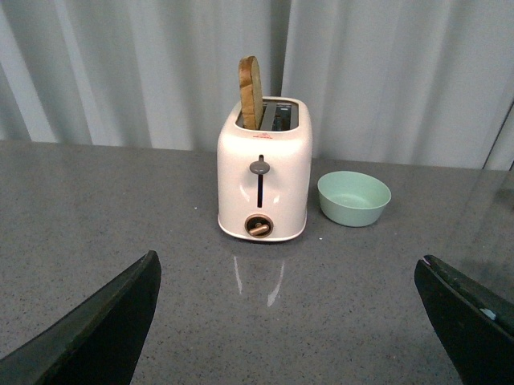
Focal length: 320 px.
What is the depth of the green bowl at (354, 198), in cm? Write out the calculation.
Physical span ≈ 11.5 cm
Opposite edges: (320, 198), (389, 198)
Apparent span = 389 - 320 = 69 px
Distance from the camera = focal length * physical span / apparent span = 320 * 11.5 / 69 = 53.3 cm
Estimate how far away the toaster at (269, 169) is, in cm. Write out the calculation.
Physical span ≈ 12.0 cm
Opposite edges: (218, 169), (309, 169)
Apparent span = 309 - 218 = 91 px
Distance from the camera = focal length * physical span / apparent span = 320 * 12.0 / 91 = 42.2 cm
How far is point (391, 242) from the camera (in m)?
0.49
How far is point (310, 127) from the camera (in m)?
0.45
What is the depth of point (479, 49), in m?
0.59
